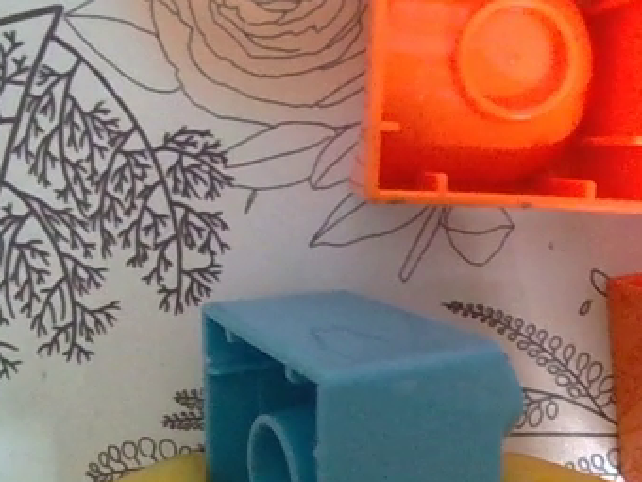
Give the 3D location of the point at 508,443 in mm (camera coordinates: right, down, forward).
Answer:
(25, 27, 100)

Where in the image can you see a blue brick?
(355, 456)

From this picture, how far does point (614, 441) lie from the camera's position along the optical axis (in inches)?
3.97

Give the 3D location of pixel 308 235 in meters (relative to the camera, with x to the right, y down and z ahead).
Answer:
(-0.002, -0.001, 0.094)

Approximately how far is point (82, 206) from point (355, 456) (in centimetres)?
4.7

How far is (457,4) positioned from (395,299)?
0.038m

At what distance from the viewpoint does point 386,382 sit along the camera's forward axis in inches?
2.66

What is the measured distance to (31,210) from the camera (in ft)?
0.301

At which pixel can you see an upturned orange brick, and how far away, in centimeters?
(514,50), 7.8 centimeters

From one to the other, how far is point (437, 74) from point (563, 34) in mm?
14

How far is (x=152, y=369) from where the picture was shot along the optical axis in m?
0.095

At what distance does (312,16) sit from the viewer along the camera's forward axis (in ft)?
0.299

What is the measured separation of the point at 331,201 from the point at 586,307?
37 mm

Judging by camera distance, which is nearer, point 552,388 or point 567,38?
point 567,38

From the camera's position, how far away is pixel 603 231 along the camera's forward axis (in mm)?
97

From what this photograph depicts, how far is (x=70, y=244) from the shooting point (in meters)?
0.093

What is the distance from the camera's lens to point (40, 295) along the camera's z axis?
9.3cm
